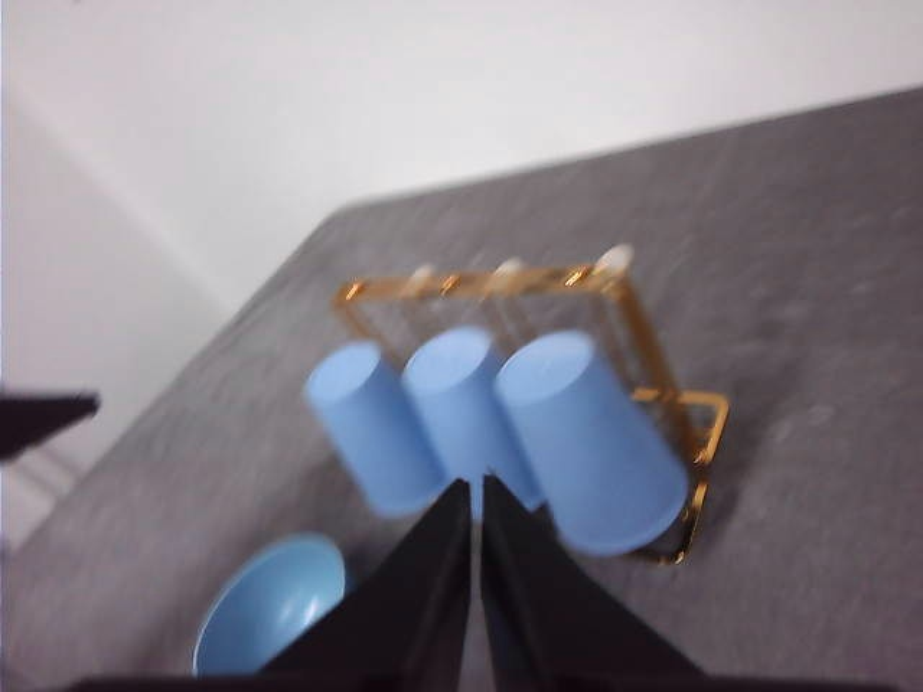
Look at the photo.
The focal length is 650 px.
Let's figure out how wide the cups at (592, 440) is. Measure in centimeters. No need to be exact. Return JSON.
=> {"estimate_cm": 7}
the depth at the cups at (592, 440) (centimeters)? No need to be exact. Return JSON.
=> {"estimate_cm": 33}
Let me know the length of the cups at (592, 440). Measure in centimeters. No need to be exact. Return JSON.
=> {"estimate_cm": 13}
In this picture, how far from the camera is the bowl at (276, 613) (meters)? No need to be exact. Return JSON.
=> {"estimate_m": 0.48}
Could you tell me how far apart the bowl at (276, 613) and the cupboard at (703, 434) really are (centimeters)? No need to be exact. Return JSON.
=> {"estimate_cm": 33}
